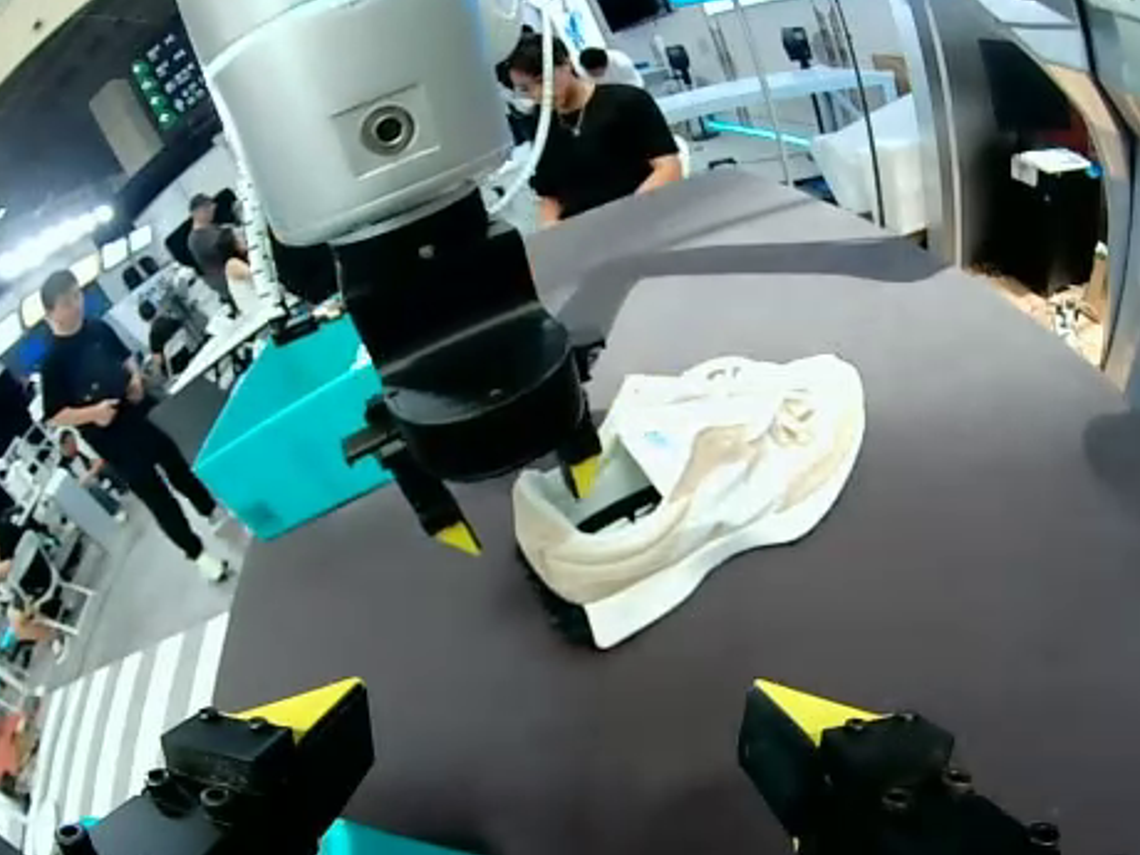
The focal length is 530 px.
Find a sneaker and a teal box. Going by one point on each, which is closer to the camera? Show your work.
Sneaker: pixel (727, 454), depth ≈ 29.8 cm
Teal box: pixel (271, 459), depth ≈ 51.6 cm
Comparison: 29.8 < 51.6
Closer to the camera: sneaker
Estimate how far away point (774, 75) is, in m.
1.86
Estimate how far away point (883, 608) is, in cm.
28.0
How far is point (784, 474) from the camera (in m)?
0.32
